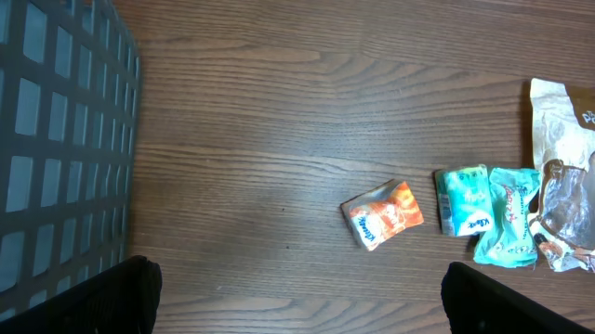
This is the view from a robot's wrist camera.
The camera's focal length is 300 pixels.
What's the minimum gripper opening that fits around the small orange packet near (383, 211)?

0.053 m.

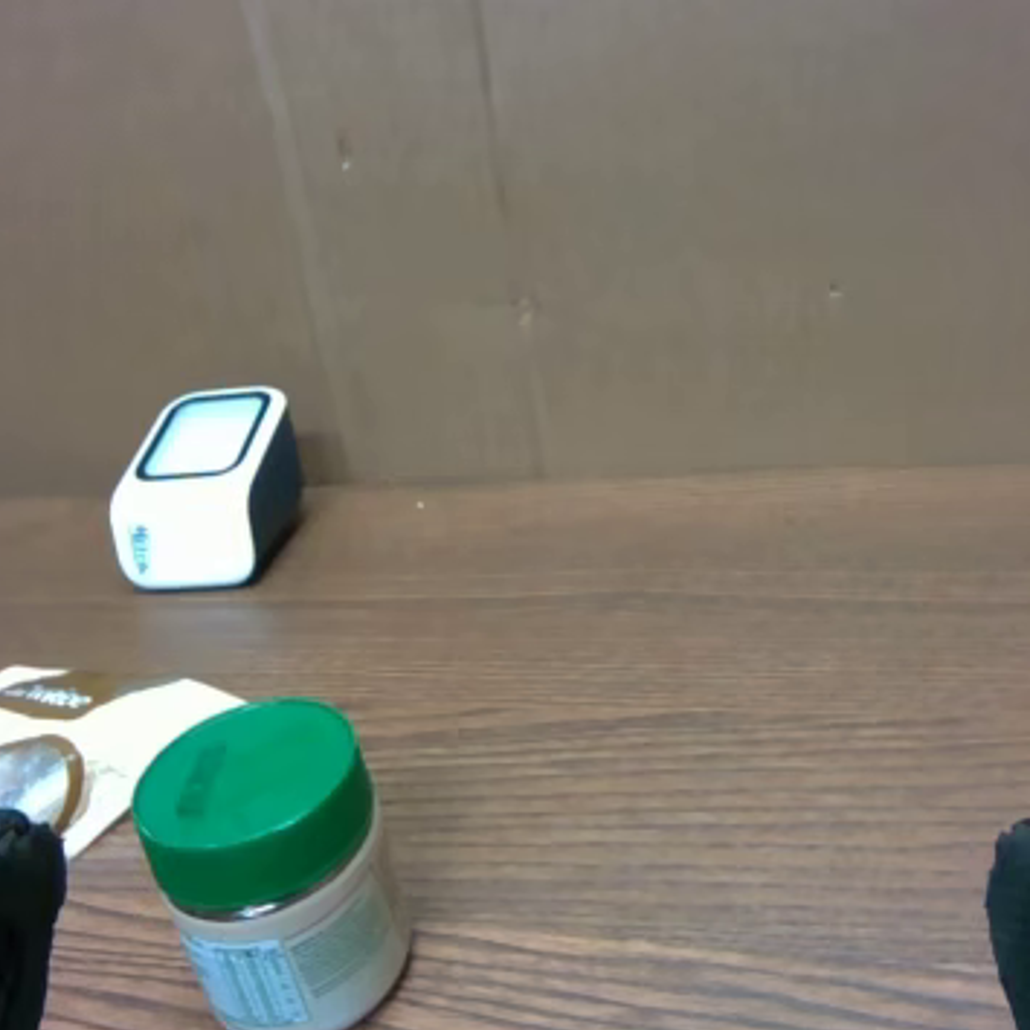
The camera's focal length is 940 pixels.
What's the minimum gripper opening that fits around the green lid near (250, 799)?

0.062 m.

